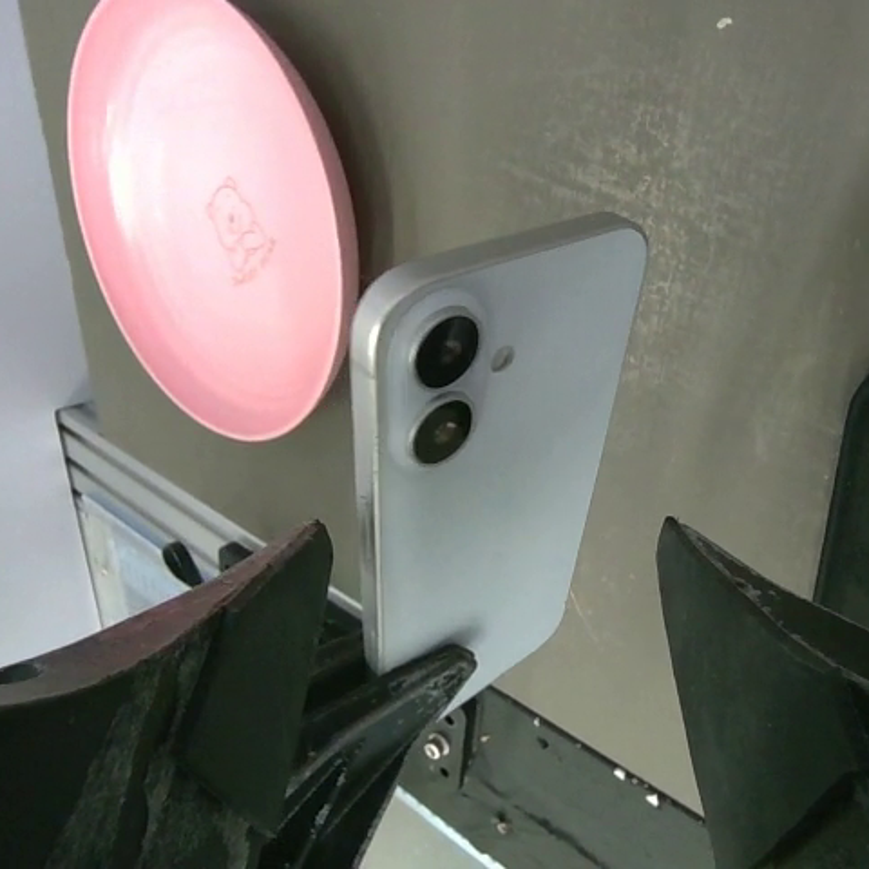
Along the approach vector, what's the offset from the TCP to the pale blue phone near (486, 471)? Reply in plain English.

The gripper's remaining advance to be level with the pale blue phone near (486, 471) is 1.3 cm.

